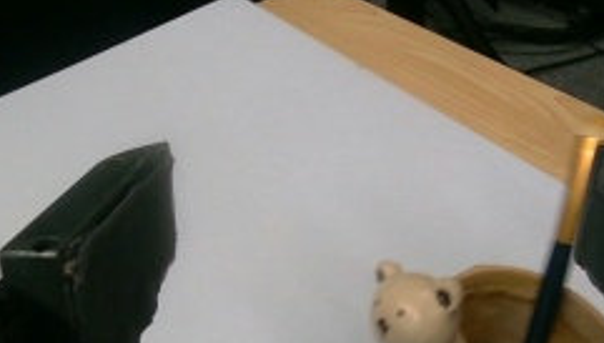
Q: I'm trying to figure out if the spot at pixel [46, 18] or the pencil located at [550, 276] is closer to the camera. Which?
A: the pencil located at [550, 276]
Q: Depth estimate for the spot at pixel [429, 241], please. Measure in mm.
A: about 300 millimetres
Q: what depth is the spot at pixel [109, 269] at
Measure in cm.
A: about 7.0 centimetres
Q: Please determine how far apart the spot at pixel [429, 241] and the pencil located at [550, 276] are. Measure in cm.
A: about 17.8 centimetres
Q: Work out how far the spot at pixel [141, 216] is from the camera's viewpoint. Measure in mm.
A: about 80 millimetres
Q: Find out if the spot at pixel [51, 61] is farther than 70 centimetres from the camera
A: yes
